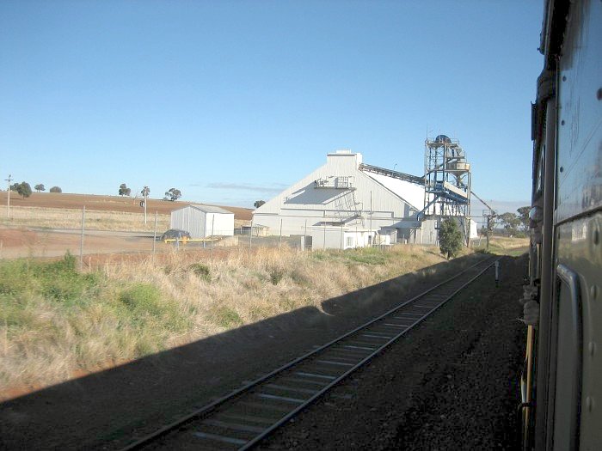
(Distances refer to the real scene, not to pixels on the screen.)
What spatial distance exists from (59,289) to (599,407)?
11505 mm

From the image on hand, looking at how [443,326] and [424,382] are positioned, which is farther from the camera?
[443,326]

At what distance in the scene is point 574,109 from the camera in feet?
7.88

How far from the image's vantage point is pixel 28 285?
1084 centimetres

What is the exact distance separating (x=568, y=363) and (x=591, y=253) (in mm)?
617

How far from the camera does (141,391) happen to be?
8.65 meters

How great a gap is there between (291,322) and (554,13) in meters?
13.1

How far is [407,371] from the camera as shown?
998 centimetres

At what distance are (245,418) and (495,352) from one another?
6482mm

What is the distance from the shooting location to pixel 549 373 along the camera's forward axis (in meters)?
2.74

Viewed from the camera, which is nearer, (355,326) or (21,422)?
(21,422)

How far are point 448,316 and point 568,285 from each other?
15067 millimetres

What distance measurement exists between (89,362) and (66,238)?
2416 centimetres

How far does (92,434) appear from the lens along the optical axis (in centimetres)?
667

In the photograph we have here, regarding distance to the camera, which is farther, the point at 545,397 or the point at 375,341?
the point at 375,341

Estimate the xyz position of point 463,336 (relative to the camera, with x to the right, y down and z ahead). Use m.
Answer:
(4.11, 2.80, 13.49)

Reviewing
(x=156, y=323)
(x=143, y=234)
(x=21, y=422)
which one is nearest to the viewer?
(x=21, y=422)

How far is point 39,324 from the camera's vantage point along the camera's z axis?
9.49 m

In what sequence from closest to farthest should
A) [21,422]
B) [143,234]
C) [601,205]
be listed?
[601,205], [21,422], [143,234]

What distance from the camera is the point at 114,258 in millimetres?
18875

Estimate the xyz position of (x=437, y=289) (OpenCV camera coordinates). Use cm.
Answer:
(621, 290, 2434)

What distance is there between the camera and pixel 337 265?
2570cm

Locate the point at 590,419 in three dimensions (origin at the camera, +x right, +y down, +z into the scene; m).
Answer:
(0.90, 0.61, 1.66)
